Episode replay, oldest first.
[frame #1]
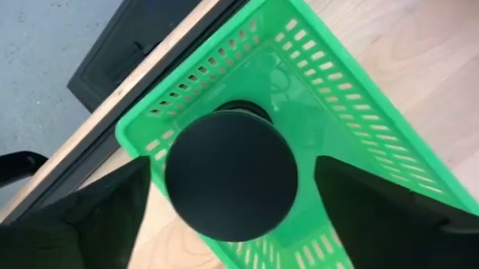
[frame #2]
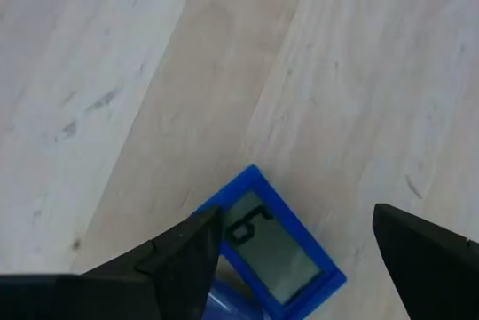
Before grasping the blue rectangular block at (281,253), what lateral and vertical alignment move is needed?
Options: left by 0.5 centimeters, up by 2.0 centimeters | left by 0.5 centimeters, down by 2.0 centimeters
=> left by 0.5 centimeters, down by 2.0 centimeters
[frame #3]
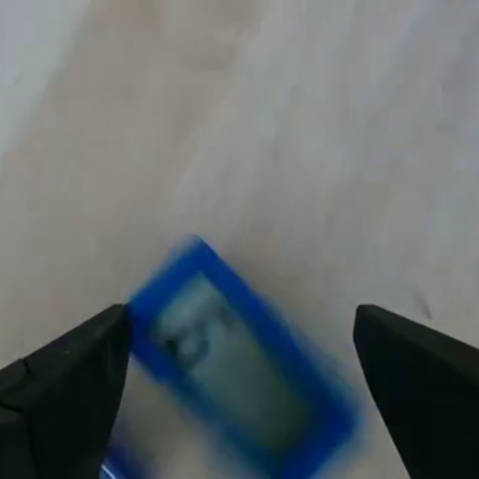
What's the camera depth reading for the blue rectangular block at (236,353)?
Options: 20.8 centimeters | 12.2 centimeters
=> 12.2 centimeters
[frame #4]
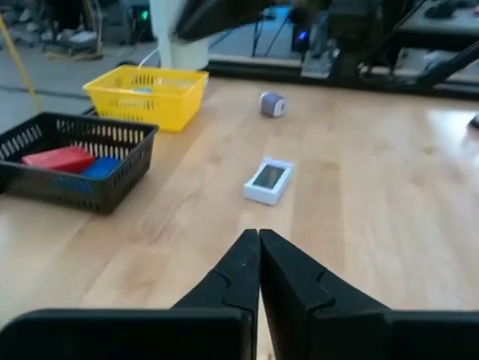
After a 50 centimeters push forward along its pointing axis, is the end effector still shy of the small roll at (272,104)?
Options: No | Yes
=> No
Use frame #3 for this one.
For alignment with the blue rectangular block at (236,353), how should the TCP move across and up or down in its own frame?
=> Left by 0.0 centimeters, down by 1.5 centimeters
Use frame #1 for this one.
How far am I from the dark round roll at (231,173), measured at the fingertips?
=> 1.3 centimeters
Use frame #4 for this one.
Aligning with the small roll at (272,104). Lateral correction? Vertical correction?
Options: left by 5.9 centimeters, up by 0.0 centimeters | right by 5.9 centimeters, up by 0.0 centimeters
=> right by 5.9 centimeters, up by 0.0 centimeters
